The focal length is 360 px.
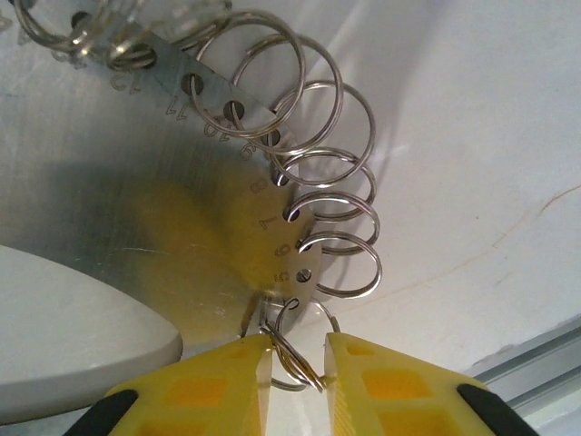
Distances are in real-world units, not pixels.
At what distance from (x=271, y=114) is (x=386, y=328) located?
8.0cm

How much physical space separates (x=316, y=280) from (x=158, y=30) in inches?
2.72

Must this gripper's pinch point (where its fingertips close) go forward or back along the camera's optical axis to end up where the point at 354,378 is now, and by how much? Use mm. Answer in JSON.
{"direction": "back", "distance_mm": 26}

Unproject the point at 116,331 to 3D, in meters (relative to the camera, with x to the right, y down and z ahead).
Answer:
(-0.043, 0.028, 0.087)

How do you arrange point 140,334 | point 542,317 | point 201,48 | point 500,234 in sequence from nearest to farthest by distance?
point 201,48, point 140,334, point 500,234, point 542,317

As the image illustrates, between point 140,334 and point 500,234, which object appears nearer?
point 140,334

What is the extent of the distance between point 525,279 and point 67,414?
0.15 meters

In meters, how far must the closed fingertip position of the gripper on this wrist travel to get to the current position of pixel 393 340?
0.04

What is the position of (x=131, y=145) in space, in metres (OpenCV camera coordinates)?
(-0.032, -0.014, 0.071)

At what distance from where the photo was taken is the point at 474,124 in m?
0.10

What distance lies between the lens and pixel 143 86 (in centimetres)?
6.8

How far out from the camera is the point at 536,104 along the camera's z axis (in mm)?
100

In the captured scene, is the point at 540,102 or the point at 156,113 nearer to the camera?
the point at 156,113

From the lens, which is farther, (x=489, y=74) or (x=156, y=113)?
(x=489, y=74)

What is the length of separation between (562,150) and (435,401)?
9.5cm

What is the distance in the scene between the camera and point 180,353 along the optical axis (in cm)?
9.6

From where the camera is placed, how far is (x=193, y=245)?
0.274 ft

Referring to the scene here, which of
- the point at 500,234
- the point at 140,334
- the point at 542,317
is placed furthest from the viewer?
the point at 542,317

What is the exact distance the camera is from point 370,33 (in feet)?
0.26

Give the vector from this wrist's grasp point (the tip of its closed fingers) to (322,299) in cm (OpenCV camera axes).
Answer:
(0.8, -1.1, 1.0)

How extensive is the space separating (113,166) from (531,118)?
0.363ft

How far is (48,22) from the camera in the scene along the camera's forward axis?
60 mm

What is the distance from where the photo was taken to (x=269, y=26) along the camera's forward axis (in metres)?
0.07

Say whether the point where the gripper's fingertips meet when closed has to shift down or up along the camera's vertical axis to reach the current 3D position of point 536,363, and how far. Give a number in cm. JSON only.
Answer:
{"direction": "down", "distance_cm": 3.1}

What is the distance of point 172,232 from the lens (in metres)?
0.08

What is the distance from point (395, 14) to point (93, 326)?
0.10 m

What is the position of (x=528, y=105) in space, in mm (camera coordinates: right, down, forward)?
(67, -31, 99)
